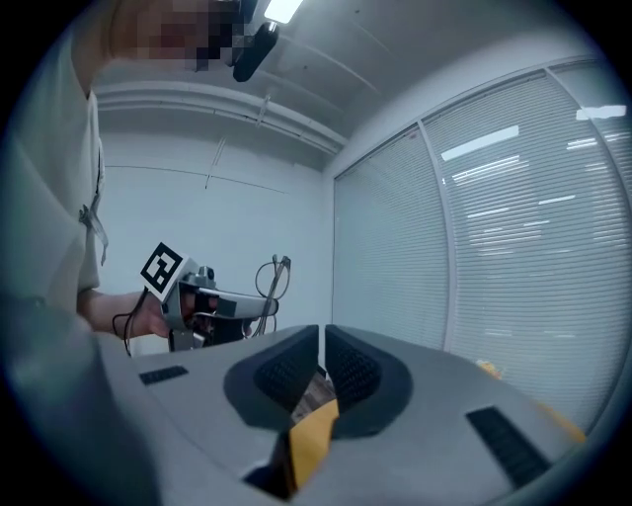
How much further away from here is the spot at pixel 274,134 than the spot at pixel 255,286? Give it in metres. Close to 0.28 m.
Is the spot at pixel 222,154 more remote from the camera than the spot at pixel 273,138? (yes/no) no
Need depth of the spot at pixel 238,125 from the camera. Give it in metres. It's 1.40 m away.
Depth estimate for the spot at pixel 411,219, please. Give it in metres. 0.89 m from the camera.
I need the actual distance from the spot at pixel 273,138 to the spot at pixel 222,154, not the on-screen one. Give it in metres. 0.70 m or so.
what is distance of the spot at pixel 313,218 to the camera
Give it in metres. The depth is 1.79 m.
